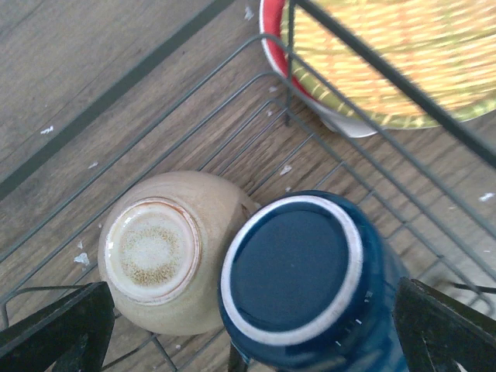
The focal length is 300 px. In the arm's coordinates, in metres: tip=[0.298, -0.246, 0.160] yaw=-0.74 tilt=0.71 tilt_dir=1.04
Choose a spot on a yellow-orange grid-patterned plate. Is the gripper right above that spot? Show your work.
Yellow-orange grid-patterned plate: pixel (439, 42)
Where the gripper would land: (286, 281)
Gap right in the image: about 0.116 m
Gap up in the image: about 0.159 m
Image right, in the arm's axes = (cos(yaw), sin(yaw)) = (cos(-0.74), sin(-0.74)) = (0.738, -0.674)
Image up, in the arm's axes = (-sin(yaw), cos(yaw)) = (0.674, 0.738)
Move = gap right * image right + gap up * image up = 0.116 * (0.738, -0.674) + 0.159 * (0.674, 0.738) = (0.193, 0.039) m
Goal = tip + move = (0.298, -0.246) + (0.193, 0.039) = (0.491, -0.207) m
Length of the move = sqrt(0.193^2 + 0.039^2) = 0.197 m
Lined up (within 0.02 m)? 0.197 >= 0.02, so no
